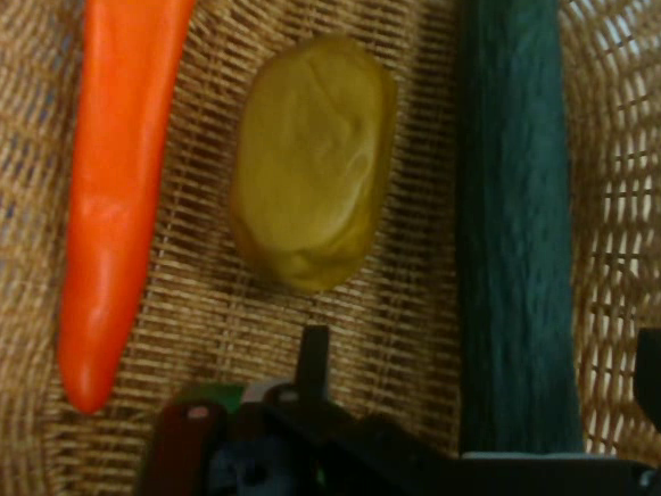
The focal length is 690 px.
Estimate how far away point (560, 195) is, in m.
0.225
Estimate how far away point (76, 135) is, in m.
0.226
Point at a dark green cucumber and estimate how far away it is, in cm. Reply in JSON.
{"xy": [513, 179], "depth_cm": 22.3}
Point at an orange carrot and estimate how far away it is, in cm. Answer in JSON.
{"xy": [120, 155], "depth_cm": 22.8}
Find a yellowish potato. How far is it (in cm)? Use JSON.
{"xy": [314, 159], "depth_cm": 21.6}
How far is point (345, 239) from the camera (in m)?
0.217
